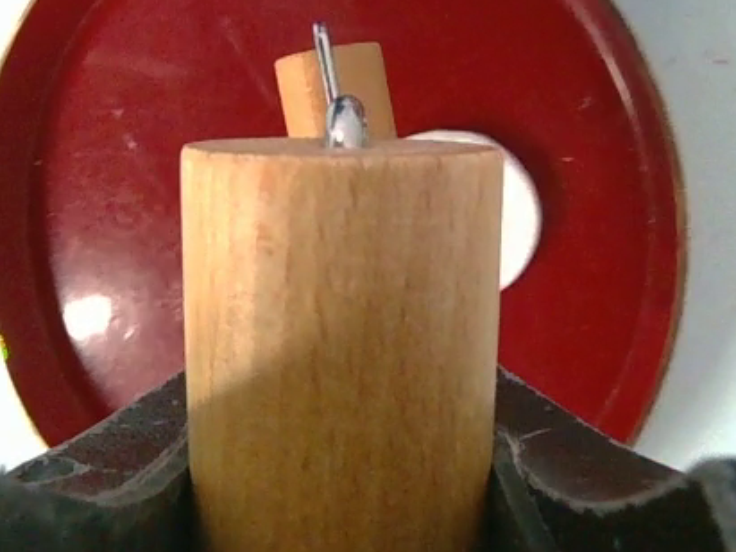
Is the surface at (319, 293) nearer the camera than the surface at (523, 126), or is it the reverse?
=> surface at (319, 293)
From where this photo was taken, how far away is the surface at (262, 122) in cm?
=> 32.0
What's the spatial distance between the surface at (706, 112) and the surface at (301, 517) in cm?
=> 24.1
What distance is there between the surface at (470, 126) and the surface at (262, 122) in cm?
=> 8.8
Quick one: the surface at (706, 112) or the surface at (2, 117), which is farther out from the camera?
=> surface at (2, 117)
